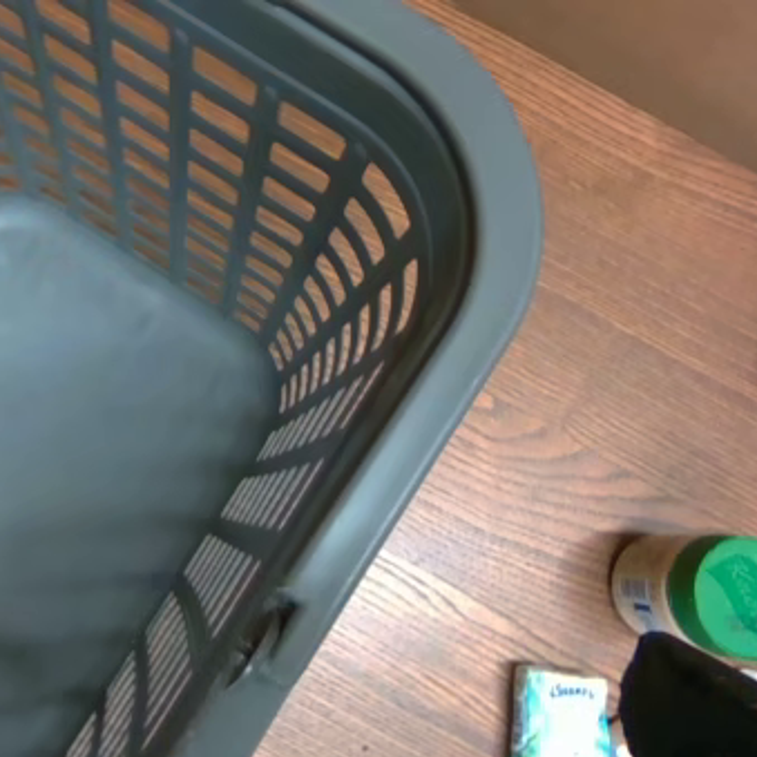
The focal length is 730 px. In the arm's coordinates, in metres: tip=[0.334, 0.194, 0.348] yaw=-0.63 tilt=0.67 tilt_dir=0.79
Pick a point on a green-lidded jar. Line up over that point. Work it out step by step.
Green-lidded jar: at (724, 592)
Where the gripper would land: (235, 611)
Error right in the image: about 0.271 m
Error up in the image: about -0.005 m (measured parallel to the ground, though from here the point appears above the landing spot)
Image right, in the arm's axes = (cos(yaw), sin(yaw)) = (cos(-0.63), sin(-0.63)) = (0.808, -0.589)
Image up, in the arm's axes = (-sin(yaw), cos(yaw)) = (0.589, 0.808)
Move = error right * image right + error up * image up = 0.271 * (0.808, -0.589) + (-0.005) * (0.589, 0.808) = (0.216, -0.164) m
New position = tip + move = (0.334, 0.194) + (0.216, -0.164) = (0.550, 0.030) m
Length of the move = sqrt(0.216^2 + (-0.164)^2) = 0.271 m
Lined up before moving (within 0.02 m)? 0.271 >= 0.02, so no
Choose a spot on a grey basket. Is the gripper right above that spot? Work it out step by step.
Grey basket: at (432, 291)
Where the gripper would land: (235, 611)
Error right in the image: about 0.055 m
Error up in the image: about 0.089 m
Image right, in the arm's axes = (cos(yaw), sin(yaw)) = (cos(-0.63), sin(-0.63)) = (0.808, -0.589)
Image up, in the arm's axes = (-sin(yaw), cos(yaw)) = (0.589, 0.808)
Move = error right * image right + error up * image up = 0.055 * (0.808, -0.589) + 0.089 * (0.589, 0.808) = (0.097, 0.040) m
New position = tip + move = (0.334, 0.194) + (0.097, 0.040) = (0.431, 0.234) m
Length of the move = sqrt(0.097^2 + 0.040^2) = 0.105 m
Lined up (within 0.02 m)? 0.105 >= 0.02, so no
